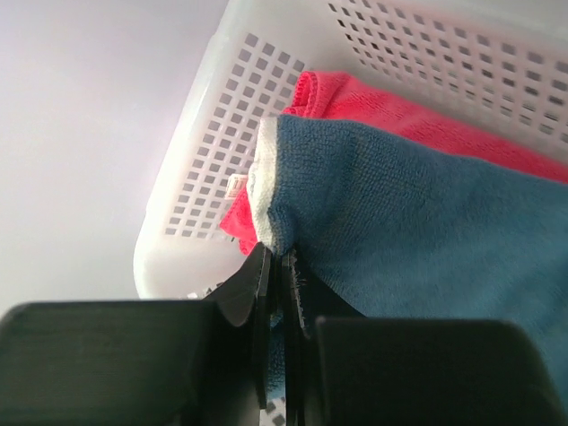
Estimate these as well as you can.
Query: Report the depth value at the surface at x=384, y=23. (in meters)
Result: Somewhere near 0.183 m.
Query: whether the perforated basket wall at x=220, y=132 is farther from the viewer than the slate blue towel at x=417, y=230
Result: yes
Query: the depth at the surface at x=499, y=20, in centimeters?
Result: 13.2 cm, roughly.
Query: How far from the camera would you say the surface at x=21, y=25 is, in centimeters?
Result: It's 18.2 cm away.
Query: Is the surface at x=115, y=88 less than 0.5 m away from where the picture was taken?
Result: yes
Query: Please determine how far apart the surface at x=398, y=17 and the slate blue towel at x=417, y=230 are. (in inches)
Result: Roughly 4.3 in.
